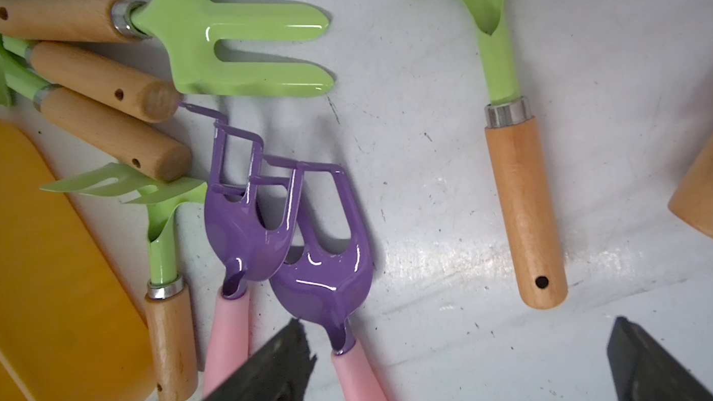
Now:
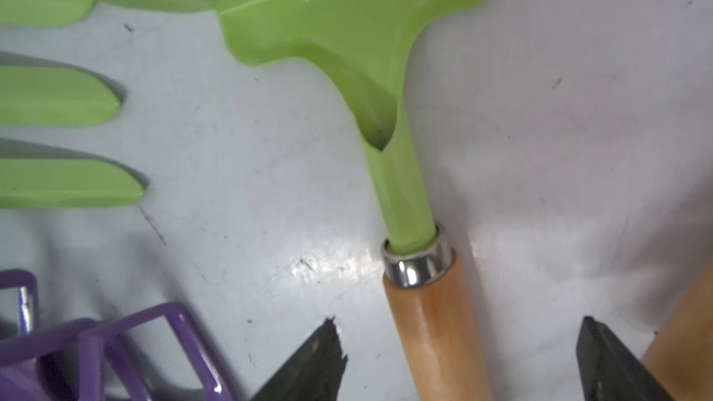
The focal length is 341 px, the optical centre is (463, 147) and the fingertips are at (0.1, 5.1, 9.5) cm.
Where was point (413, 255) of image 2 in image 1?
[506, 104]
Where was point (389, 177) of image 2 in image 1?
[493, 52]
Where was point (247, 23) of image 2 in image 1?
out of view
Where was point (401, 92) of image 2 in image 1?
[503, 1]
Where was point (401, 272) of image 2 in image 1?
[497, 117]
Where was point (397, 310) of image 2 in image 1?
[492, 146]
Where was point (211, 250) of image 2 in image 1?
[367, 127]
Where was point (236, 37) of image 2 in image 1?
out of view
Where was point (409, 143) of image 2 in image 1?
[506, 36]
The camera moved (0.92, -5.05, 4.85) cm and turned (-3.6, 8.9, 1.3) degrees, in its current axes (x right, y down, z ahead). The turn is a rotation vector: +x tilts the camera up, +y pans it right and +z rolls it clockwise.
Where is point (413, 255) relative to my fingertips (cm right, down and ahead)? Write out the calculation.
Match in image 1: (506, 104)
Lens distortion: small
With the camera's turn undone = (506, 104) rotated by (3.6, -8.9, -1.3) degrees = (452, 82)
Disparity in y = 82 - 255 = -173 px
Pixels from centre = 82 - 147 = -65 px
Depth = (focal length × move down - pixels from centre × move ahead) / disparity = (341 × (-5.05) - (-65) × 4.85) / (-173) = (-1722.05 - (-315.25)) / (-173) = -1406.8 / (-173) = 8.1 cm
Right of the camera ≈ -1.2 cm
Down from the camera ≈ 2.4 cm
From the fingertips = (right, down, depth) - fingertips = (-1.2, 2.4, 8.1) - (0.1, 5.1, 9.5) = (-1.3, -2.7, -1.4) cm
If I closed now, would that point be between the fingertips? no
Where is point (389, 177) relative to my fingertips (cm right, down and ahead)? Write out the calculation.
Match in image 1: (493, 52)
Lens distortion: small, but non-square pixels can throw off triangulation
Depth by eye ≈ 8.7 cm
Right of the camera = (x - centre x) × depth / focal length = (389 - 463) × 8.7 / 341 = -1.9 cm
Down from the camera = (y - centre y) × depth / focal length = (177 - 147) × 8.7 / 341 = 0.8 cm
From the fingertips = (right, down, depth) - fingertips = (-1.9, 0.8, 8.7) - (0.1, 5.1, 9.5) = (-2.0, -4.3, -0.8) cm
If I closed now, would that point be between the fingertips? no
